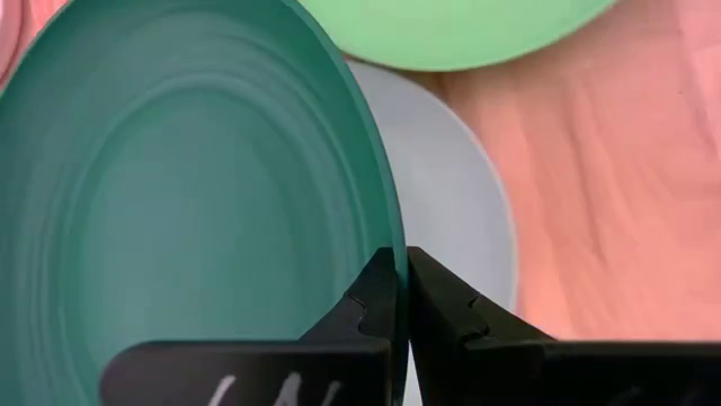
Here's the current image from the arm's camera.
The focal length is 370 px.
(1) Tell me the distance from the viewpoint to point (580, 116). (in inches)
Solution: 8.5 inches from the camera.
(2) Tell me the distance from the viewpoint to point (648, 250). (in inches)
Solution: 8.1 inches from the camera.
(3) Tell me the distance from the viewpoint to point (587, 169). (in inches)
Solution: 8.4 inches from the camera.
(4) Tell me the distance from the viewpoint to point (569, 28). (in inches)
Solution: 7.5 inches from the camera.
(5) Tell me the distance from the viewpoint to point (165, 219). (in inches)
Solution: 6.2 inches from the camera.
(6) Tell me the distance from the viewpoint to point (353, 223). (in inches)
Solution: 4.9 inches from the camera.
